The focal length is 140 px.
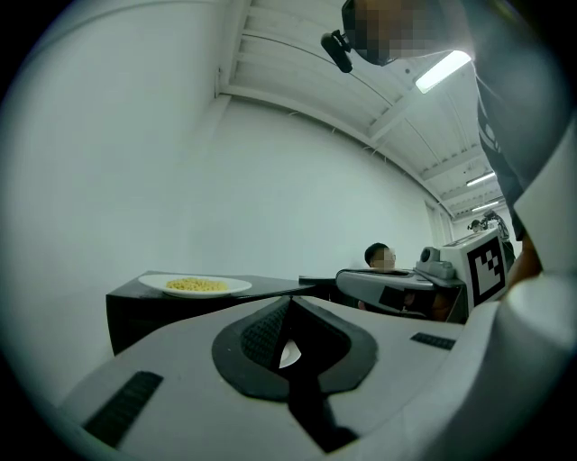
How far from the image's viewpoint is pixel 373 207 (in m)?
1.433

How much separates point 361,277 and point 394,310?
0.045 metres

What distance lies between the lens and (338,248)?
3.810 ft

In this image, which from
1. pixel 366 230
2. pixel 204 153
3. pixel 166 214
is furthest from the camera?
pixel 366 230

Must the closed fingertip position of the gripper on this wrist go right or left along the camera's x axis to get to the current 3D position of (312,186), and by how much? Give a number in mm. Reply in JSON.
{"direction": "right", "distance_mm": 189}

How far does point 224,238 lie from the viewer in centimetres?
85.7

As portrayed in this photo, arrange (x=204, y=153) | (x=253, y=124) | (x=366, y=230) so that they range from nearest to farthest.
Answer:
(x=204, y=153) → (x=253, y=124) → (x=366, y=230)

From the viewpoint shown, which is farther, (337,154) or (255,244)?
(337,154)

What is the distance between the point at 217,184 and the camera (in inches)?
35.34

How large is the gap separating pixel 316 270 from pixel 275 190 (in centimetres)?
72.1

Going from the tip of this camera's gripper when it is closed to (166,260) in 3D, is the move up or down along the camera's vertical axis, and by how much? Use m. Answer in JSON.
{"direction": "down", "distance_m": 0.138}

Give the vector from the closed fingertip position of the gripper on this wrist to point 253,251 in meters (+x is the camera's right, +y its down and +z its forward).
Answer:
(-0.260, 0.097, 0.805)

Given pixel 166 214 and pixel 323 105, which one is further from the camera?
pixel 323 105

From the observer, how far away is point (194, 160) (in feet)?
2.697

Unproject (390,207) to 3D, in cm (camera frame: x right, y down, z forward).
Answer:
(133.9, -30.0, 156.9)

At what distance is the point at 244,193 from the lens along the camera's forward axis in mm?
963

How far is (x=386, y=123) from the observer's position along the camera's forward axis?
1.246m

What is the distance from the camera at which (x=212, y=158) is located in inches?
35.79

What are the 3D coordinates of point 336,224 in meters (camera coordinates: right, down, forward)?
(0.420, -0.048, 1.197)

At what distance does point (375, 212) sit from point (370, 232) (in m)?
0.292

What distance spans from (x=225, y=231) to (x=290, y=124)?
128.8 centimetres

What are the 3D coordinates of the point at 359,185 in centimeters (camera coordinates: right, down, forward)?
(78.0, -50.0, 141.0)

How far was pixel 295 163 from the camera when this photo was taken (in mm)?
1167

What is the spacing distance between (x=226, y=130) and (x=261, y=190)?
2.258ft

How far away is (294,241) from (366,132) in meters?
1.846

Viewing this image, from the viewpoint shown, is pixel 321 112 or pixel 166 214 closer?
pixel 166 214

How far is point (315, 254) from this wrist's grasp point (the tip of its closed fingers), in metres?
0.996
